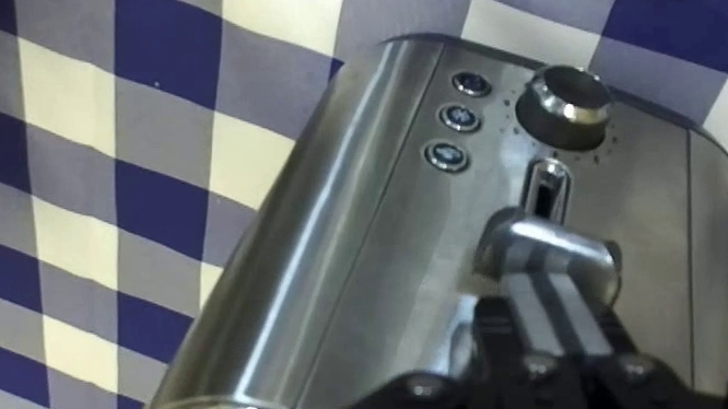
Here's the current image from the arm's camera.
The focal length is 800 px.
The way the round knob at pixel (564, 106) must go, vertically in the frame, to land at the narrow groove at pixel (547, 190) is down.
The round knob at pixel (564, 106) is offset from the lever at pixel (562, 234), in the camera's directions, by 1.0 cm right, 3.7 cm up and 4.2 cm forward.
To be in the horizontal centre of the wrist-camera image, the narrow groove at pixel (547, 190) would need to be nudged to the left.
